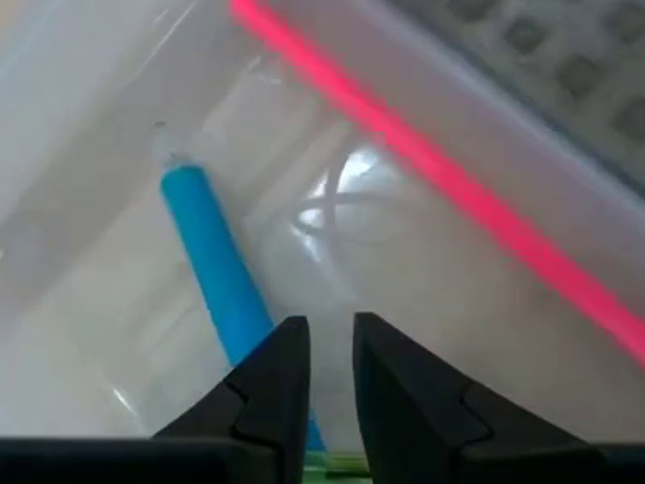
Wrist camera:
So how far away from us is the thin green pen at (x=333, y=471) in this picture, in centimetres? 13.2 cm
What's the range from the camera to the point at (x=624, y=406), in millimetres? 134 mm
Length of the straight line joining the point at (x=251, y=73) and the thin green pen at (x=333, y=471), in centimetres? 11.2 cm
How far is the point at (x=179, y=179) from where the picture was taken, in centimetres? 14.8 cm
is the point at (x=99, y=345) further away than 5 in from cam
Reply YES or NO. YES
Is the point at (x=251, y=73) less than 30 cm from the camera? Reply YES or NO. YES
